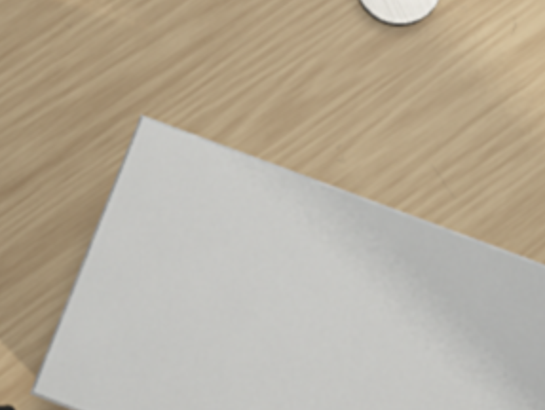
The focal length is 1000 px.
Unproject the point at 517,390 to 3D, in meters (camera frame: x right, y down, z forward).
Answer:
(0.054, 0.041, 0.219)

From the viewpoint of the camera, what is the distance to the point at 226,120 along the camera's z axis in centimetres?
26.0

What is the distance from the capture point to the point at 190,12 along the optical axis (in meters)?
0.266

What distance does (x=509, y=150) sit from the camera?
0.861ft

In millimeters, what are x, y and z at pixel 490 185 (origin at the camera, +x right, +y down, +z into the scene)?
(56, -5, 260)

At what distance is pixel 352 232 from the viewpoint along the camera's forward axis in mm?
224

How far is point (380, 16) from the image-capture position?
0.871ft

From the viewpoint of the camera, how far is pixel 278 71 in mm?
264

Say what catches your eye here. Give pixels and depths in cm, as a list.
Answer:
- box [426,384]: 21.8 cm

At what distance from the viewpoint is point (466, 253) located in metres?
0.225

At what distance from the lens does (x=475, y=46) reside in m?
0.267
